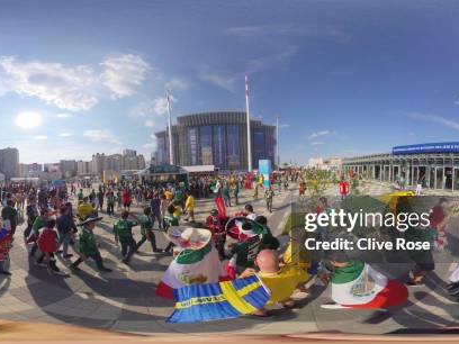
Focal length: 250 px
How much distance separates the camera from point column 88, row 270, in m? About 2.559 m.
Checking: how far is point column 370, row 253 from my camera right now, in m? About 2.513 m.
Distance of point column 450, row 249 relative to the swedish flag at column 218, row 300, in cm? About 257.3 cm.
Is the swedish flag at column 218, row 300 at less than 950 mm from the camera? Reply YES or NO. NO.
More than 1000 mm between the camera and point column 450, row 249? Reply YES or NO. YES.
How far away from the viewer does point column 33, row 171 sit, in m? About 2.452 m.
